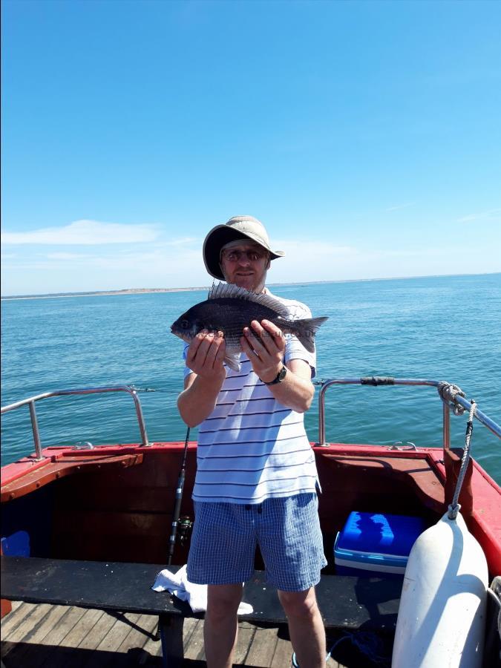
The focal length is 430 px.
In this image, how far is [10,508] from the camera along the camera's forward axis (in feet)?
14.6

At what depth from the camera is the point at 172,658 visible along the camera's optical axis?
11.1 ft

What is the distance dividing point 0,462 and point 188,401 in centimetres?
149

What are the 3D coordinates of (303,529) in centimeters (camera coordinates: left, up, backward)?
(-31, -114, -251)

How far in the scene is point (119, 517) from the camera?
17.1ft

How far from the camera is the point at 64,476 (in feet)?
16.8

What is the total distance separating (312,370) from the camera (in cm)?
278

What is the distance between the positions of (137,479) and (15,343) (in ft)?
151

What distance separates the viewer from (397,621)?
9.43 ft

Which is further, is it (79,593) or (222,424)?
(79,593)

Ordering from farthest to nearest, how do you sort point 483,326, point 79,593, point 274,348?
point 483,326
point 79,593
point 274,348

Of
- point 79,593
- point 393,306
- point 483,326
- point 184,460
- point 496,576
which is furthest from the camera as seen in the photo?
point 393,306

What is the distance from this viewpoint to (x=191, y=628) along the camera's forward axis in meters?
4.00

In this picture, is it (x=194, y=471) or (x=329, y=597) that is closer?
(x=329, y=597)

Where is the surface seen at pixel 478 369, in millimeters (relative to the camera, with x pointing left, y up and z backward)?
(-11487, -1777, -21656)

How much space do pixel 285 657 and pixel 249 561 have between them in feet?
5.95

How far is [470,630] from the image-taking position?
2.54 m

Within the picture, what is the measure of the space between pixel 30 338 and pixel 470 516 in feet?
170

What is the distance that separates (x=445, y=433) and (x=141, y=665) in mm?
3465

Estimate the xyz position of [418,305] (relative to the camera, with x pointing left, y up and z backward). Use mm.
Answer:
(-24538, 4180, -62844)

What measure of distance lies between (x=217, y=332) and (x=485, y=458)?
39.2 feet

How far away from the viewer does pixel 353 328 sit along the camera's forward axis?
41781 millimetres

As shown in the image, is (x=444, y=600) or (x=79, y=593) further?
(x=79, y=593)
